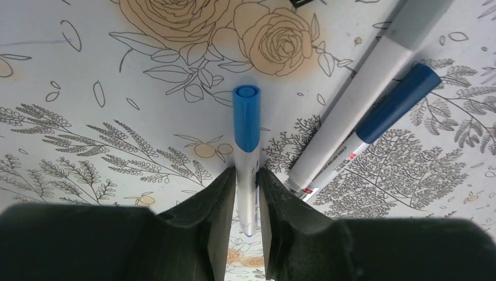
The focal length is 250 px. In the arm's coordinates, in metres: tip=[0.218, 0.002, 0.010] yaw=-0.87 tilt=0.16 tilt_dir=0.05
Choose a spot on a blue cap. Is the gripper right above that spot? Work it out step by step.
Blue cap: pixel (420, 81)
Spot straight below the gripper: (245, 174)
Error right in the picture: about 0.073 m
Error up in the picture: about 0.064 m
Picture right, in the arm's axes = (cos(yaw), sin(yaw)) = (cos(-0.87), sin(-0.87)) = (0.645, -0.764)
Picture up, in the arm's axes = (-sin(yaw), cos(yaw)) = (0.764, 0.645)
Move = error right * picture right + error up * picture up = 0.073 * (0.645, -0.764) + 0.064 * (0.764, 0.645) = (0.096, -0.014) m
Goal = tip + move = (0.218, 0.002) + (0.096, -0.014) = (0.314, -0.012) m
Distance to move = sqrt(0.096^2 + (-0.014)^2) = 0.097 m
Lined up (within 0.02 m)? 0.097 >= 0.02, so no
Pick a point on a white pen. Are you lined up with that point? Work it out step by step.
White pen: pixel (245, 93)
Spot straight below the gripper: (245, 174)
Error right in the picture: about -0.001 m
Error up in the picture: about 0.058 m
Picture right, in the arm's axes = (cos(yaw), sin(yaw)) = (cos(-0.87), sin(-0.87)) = (0.645, -0.764)
Picture up, in the arm's axes = (-sin(yaw), cos(yaw)) = (0.764, 0.645)
Move = error right * picture right + error up * picture up = -0.001 * (0.645, -0.764) + 0.058 * (0.764, 0.645) = (0.044, 0.038) m
Goal = tip + move = (0.218, 0.002) + (0.044, 0.038) = (0.262, 0.040) m
Distance to move = sqrt(0.044^2 + 0.038^2) = 0.058 m
Lined up (within 0.02 m)? 0.058 >= 0.02, so no
